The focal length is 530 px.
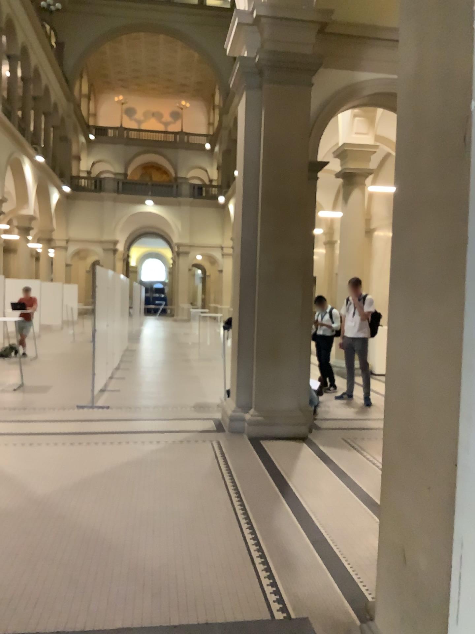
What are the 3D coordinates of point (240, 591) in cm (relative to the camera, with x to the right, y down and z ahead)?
(2, 146, 277)

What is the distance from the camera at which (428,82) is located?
1.79 meters

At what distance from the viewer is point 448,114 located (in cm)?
165

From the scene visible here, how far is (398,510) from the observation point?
193 centimetres

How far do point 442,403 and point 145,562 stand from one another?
7.07 feet

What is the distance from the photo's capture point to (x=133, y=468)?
4703 mm

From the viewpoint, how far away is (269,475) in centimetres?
463

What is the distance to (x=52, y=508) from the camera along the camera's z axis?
3770mm

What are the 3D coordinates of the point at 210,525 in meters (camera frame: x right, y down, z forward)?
(-0.18, 1.44, 3.58)

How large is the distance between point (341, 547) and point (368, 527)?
1.30ft

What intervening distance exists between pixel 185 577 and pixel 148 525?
72cm

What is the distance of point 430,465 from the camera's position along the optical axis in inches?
66.8

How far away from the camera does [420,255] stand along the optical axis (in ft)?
5.95

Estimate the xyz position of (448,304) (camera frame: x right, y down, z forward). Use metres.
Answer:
(0.66, -0.02, 1.67)

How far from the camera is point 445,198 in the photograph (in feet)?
5.48

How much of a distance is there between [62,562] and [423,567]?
2.14m
